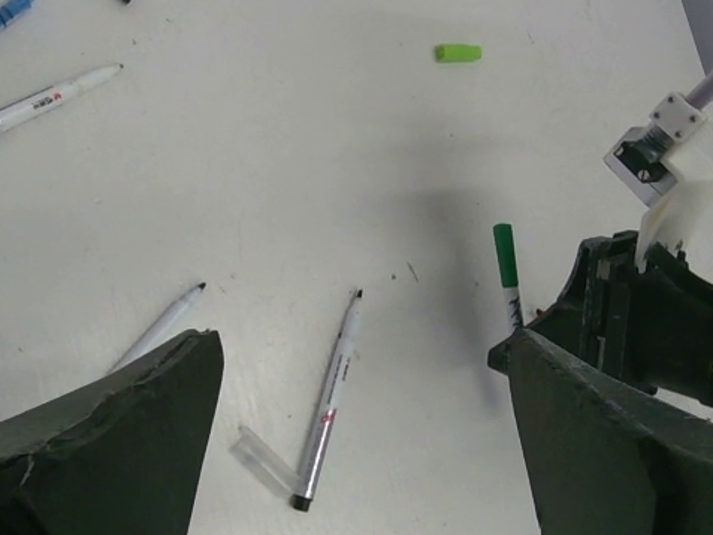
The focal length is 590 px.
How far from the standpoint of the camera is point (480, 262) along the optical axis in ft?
1.418

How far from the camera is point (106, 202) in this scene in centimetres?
30.8

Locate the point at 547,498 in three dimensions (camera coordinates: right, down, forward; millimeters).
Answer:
(39, 47, 118)

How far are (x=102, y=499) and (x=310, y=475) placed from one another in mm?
256

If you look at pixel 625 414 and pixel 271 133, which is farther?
pixel 271 133

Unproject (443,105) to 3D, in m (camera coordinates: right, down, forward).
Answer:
(0.066, -0.123, 0.446)

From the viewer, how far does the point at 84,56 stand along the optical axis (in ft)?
1.044

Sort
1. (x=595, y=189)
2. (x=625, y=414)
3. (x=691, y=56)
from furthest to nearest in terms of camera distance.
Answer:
(x=691, y=56)
(x=595, y=189)
(x=625, y=414)

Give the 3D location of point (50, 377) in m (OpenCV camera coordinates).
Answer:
(-0.146, 0.052, 0.278)

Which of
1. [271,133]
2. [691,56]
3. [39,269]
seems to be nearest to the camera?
[39,269]

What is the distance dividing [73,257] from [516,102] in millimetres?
364

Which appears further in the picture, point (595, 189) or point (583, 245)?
point (595, 189)

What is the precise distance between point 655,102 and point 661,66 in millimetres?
53

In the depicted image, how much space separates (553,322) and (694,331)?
75mm

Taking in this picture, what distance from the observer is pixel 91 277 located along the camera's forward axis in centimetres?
29.7

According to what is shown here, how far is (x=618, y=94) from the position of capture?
568 mm

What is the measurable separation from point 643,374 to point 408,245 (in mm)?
168

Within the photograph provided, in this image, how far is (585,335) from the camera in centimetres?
31.4

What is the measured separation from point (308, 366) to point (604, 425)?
0.268 meters

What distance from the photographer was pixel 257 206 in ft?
1.153

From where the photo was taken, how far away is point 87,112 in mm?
313

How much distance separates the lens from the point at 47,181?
29.6 centimetres

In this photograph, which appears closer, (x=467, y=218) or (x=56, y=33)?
(x=56, y=33)
